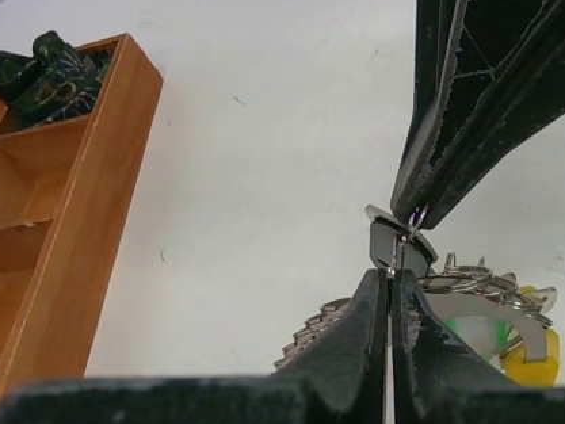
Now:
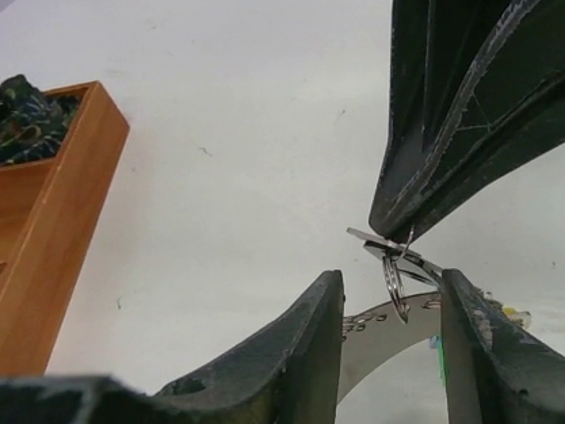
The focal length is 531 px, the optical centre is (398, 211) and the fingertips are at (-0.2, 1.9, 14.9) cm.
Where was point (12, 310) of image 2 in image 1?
[62, 265]
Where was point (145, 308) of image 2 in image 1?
[187, 260]
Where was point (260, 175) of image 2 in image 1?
[294, 123]
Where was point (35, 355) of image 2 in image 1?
[88, 307]
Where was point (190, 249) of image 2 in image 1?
[227, 201]
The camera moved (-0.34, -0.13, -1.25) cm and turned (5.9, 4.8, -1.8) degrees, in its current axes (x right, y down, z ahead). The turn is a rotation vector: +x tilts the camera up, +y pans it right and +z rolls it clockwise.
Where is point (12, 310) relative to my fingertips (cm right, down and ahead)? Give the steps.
In image 1: (62, 265)
Lens distortion: small
Without the rotation = (62, 265) rotated by (-5.9, -4.8, 1.8) degrees = (-13, 314)
Disparity in x = -13 - 12 = -25 px
Pixels from centre = -13 - 398 = -411 px
Depth = (focal length * move right - pixels from centre * move ahead) / disparity = (531 * (-0.34) - (-411) * (-1.25)) / (-25) = (-180.54 - 513.75) / (-25) = -694.29 / (-25) = 27.8 cm
Right of the camera ≈ -20.5 cm
Down from the camera ≈ 5.3 cm
Offset = (right, down, depth) - fingertips = (-20.5, 5.3, 27.8) - (-0.2, 1.9, 14.9) = (-20.3, 3.4, 12.9) cm
Is that point where the fingertips would close? no
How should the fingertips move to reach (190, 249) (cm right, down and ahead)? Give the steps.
In image 1: (227, 201)
Lens distortion: small, but the shift is too small to rely on once the turn is undone
Depth by eye ≈ 34.8 cm
Right of the camera = (x - centre x) * depth / focal length = (190 - 398) * 34.8 / 531 = -13.6 cm
Down from the camera = (y - centre y) * depth / focal length = (249 - 211) * 34.8 / 531 = 2.5 cm
Offset = (right, down, depth) - fingertips = (-13.6, 2.5, 34.8) - (-0.2, 1.9, 14.9) = (-13.4, 0.6, 19.9) cm
Is that point where the fingertips would close? no
